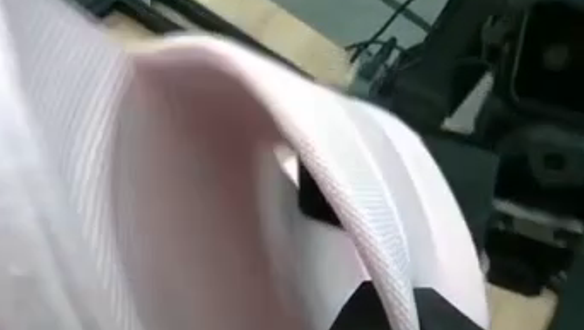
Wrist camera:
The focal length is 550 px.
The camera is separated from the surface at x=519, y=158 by 19.1 cm.
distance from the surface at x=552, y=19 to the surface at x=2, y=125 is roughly 15.0 cm
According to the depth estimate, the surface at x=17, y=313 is 9.5 cm from the camera.
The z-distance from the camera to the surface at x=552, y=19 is 16.6 cm.
